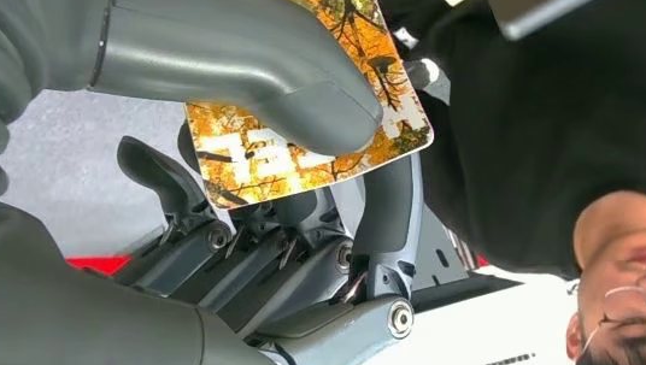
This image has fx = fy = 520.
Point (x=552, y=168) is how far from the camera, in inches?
Approximately 25.9 in.
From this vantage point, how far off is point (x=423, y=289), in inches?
Approximately 43.5 in.
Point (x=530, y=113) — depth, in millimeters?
Approximately 682 mm.
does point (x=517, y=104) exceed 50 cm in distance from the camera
Yes.
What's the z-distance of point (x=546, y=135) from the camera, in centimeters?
Approximately 66.5 cm.
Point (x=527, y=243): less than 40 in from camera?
Yes.
